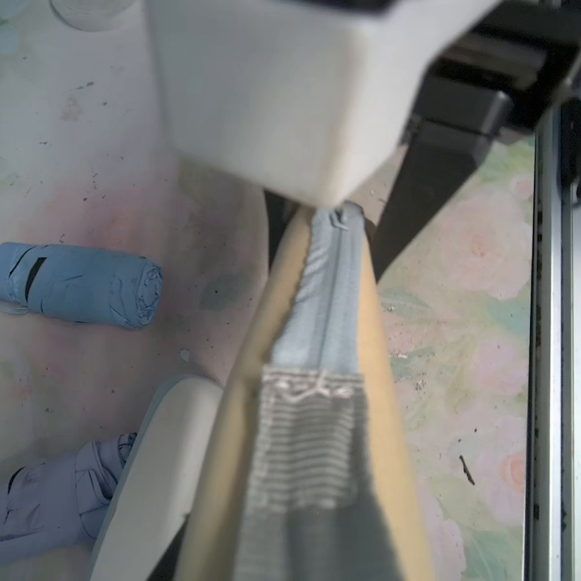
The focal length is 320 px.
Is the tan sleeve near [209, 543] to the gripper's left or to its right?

Left.

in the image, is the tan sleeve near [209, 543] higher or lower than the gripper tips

Lower.

